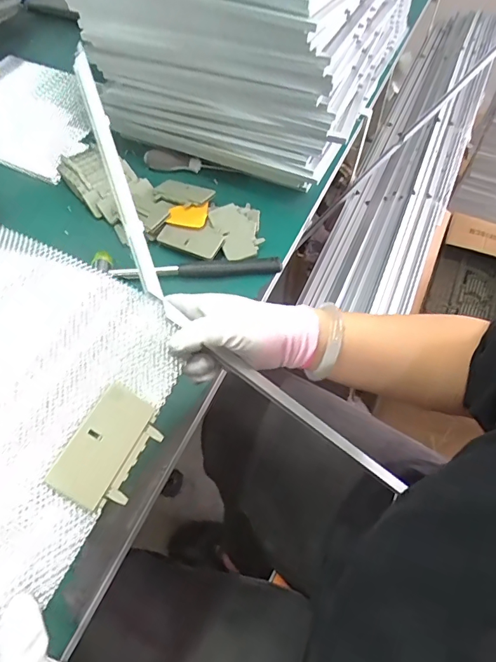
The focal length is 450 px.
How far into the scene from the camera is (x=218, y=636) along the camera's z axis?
490 millimetres

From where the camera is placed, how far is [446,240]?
1.12m

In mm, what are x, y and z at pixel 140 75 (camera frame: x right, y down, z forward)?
(-140, -330, 571)

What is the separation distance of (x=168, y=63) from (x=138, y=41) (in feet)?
0.14

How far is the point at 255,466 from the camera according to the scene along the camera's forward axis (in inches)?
26.77

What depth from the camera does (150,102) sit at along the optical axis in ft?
1.94

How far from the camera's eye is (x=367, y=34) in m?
0.60

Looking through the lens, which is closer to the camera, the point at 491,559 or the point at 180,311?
the point at 491,559

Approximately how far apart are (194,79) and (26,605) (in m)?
0.55

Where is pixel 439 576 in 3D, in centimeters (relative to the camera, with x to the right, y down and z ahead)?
(10.9, 14.0, 26.6)

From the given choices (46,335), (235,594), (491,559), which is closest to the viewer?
(491,559)

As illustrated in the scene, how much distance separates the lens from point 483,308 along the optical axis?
1133 mm

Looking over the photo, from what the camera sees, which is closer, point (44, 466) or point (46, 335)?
point (44, 466)

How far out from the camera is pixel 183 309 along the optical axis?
399mm

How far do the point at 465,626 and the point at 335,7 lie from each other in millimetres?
586

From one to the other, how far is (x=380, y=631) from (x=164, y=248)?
0.47 metres

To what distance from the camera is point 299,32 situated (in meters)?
0.43

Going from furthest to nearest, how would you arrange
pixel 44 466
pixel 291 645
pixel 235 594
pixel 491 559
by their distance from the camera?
pixel 235 594, pixel 291 645, pixel 44 466, pixel 491 559

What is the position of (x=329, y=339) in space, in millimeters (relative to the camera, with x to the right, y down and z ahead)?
(74, 7, 418)

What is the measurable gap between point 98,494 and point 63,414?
62mm

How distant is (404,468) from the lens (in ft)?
1.84

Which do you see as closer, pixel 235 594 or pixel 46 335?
pixel 46 335

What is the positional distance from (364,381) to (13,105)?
851 millimetres
